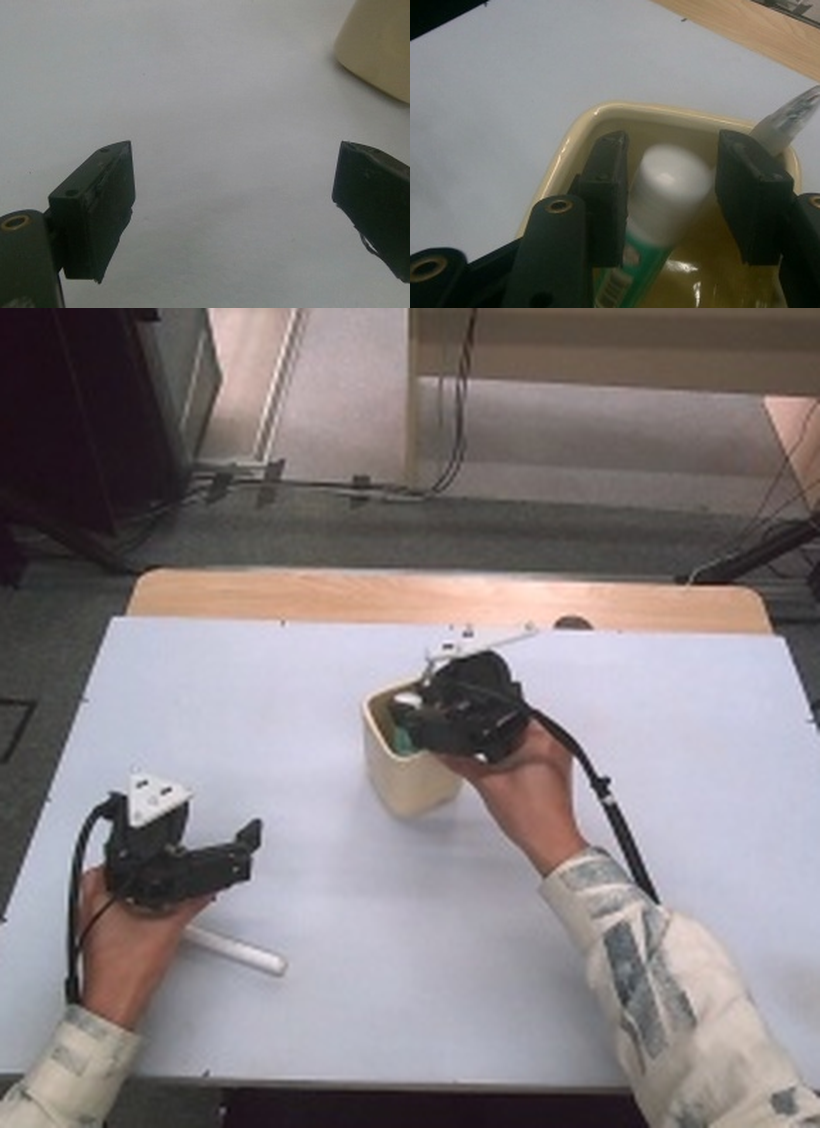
How do the cream plastic cup seen at (563, 149) and point (532, 166) compare, which is closer to the camera?
Options: point (532, 166) | the cream plastic cup seen at (563, 149)
Answer: the cream plastic cup seen at (563, 149)
What distance separates point (531, 171) from the camera?
Options: 13 cm | 24 cm | 44 cm | 82 cm
Answer: 24 cm
Estimate how far from the lens point (442, 183) is.
Options: 25 cm | 49 cm | 99 cm
Answer: 25 cm
depth from camera for point (460, 241)
Options: 11 cm | 3 cm | 6 cm | 22 cm
Answer: 22 cm
